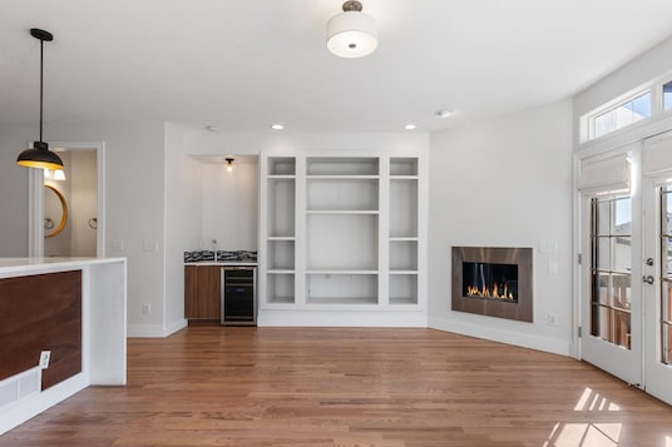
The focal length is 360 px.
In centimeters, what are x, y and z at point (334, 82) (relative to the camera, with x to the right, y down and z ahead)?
(-1, -126, 329)

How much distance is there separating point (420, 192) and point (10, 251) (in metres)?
5.11

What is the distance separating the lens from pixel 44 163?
109 inches

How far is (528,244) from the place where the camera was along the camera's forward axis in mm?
3922

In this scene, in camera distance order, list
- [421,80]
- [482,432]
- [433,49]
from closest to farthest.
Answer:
[482,432], [433,49], [421,80]

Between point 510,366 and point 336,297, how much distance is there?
99.7 inches

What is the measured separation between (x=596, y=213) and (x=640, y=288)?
833 mm

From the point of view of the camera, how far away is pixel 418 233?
4815 millimetres

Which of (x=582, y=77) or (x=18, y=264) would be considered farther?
(x=582, y=77)

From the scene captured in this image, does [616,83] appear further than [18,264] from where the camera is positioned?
Yes

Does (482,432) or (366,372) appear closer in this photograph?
(482,432)

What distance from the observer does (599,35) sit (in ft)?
8.18

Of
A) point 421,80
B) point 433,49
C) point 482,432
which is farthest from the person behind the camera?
point 421,80

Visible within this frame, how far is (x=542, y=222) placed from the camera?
383 cm

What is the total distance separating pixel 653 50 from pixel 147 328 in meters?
5.51

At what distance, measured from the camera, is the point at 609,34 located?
8.13 feet

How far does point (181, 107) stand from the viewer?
3956 millimetres

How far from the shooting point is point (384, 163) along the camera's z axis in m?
4.84

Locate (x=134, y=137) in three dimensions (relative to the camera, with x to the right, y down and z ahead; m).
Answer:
(-2.41, -1.03, 4.43)

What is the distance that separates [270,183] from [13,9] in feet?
10.6

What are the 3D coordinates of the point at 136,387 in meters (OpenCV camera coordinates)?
(-1.56, 1.29, 2.82)

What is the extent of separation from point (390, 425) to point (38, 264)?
245 cm

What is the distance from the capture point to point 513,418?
7.49ft
